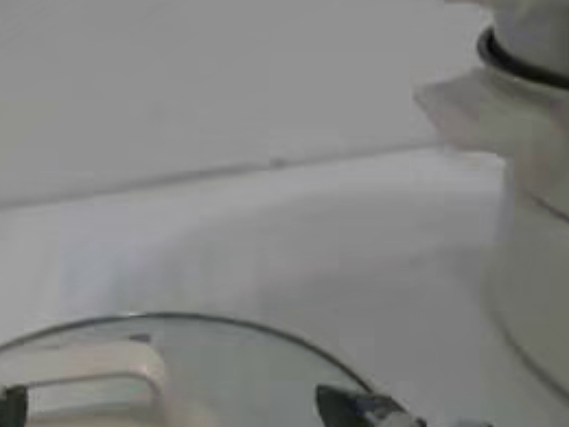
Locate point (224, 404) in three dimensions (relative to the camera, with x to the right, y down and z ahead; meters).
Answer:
(-0.031, 0.095, 0.362)

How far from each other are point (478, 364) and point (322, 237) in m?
0.182

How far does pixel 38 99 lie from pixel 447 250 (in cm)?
37.5

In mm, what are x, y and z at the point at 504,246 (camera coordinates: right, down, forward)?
(103, 16, 378)

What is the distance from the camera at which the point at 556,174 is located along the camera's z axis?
1.027 feet

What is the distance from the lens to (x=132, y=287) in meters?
0.495

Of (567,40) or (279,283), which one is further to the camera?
(279,283)

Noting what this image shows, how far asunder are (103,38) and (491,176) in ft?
1.111

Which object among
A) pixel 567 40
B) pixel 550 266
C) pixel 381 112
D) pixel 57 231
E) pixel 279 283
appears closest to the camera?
pixel 567 40

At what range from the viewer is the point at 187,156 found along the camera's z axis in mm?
673

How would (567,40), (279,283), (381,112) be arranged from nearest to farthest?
(567,40) → (279,283) → (381,112)

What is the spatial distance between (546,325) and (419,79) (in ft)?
1.203

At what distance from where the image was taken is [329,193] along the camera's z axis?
614 mm

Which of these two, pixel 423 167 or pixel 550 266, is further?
pixel 423 167

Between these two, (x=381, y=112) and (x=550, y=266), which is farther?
(x=381, y=112)

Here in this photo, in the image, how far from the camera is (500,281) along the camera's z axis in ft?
1.280

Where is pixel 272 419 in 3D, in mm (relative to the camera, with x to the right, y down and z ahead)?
(-7, 98, 348)

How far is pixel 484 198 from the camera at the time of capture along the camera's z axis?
0.571 m

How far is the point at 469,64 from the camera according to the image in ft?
2.212

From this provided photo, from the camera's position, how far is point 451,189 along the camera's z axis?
596mm

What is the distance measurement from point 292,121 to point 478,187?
0.172 meters

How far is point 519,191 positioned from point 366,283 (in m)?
0.140

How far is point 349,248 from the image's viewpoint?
0.516 m
